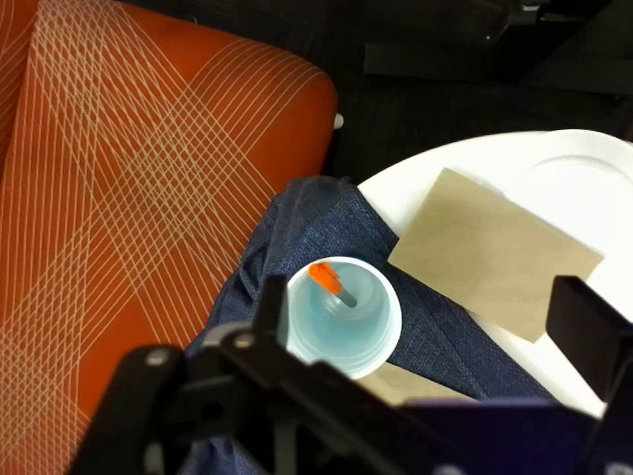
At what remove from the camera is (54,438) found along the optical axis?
87.2 cm

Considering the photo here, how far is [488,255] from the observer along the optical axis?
0.453 metres

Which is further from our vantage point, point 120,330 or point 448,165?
point 120,330

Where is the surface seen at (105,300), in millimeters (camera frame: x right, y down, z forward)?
(-353, 105, 816)

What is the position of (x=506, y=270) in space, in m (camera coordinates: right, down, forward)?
(0.179, 0.031, 0.452)

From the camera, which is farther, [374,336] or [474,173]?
[474,173]

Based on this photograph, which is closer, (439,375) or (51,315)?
(439,375)

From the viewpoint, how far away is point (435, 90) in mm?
1119

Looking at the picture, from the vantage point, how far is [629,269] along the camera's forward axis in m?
0.443

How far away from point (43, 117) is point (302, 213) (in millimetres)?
541

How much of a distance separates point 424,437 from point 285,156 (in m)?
0.715

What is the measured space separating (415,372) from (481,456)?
422 millimetres

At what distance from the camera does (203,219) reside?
0.775m

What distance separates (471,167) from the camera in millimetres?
451

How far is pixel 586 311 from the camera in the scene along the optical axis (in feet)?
0.444

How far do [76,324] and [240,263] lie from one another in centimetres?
32.7

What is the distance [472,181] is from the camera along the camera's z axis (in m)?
0.447

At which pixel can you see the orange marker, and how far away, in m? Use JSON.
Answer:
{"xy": [325, 276], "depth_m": 0.378}
